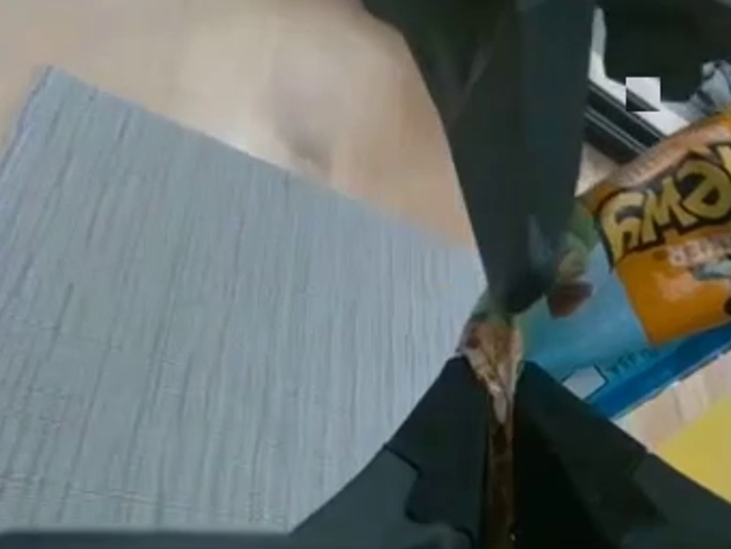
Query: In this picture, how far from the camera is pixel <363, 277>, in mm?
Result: approximately 361 mm
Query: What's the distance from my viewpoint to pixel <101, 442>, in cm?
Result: approximately 23.9 cm
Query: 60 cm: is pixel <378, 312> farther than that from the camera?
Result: nope
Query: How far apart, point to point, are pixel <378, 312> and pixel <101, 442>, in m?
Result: approximately 0.153 m
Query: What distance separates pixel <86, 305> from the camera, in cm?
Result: approximately 26.6 cm
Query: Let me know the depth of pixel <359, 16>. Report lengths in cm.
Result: approximately 51.2 cm
